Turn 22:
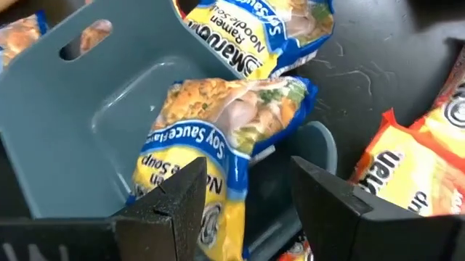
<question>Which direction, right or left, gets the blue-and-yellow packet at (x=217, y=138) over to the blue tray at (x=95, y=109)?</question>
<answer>left</answer>
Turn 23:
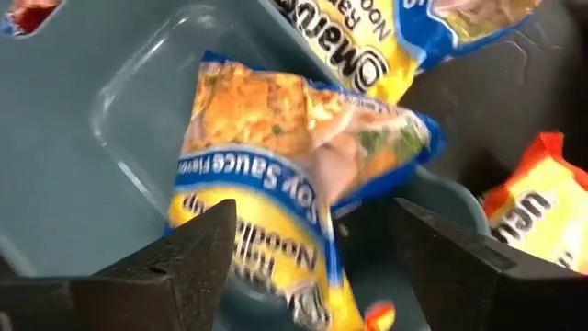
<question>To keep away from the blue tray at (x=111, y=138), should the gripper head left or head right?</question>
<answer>right</answer>
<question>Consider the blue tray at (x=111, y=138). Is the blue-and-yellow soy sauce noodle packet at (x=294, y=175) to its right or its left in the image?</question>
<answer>right</answer>
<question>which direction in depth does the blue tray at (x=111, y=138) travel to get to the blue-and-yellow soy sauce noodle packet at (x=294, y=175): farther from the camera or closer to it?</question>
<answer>closer</answer>
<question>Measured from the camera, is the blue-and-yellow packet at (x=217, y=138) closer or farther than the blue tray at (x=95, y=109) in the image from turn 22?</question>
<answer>closer</answer>
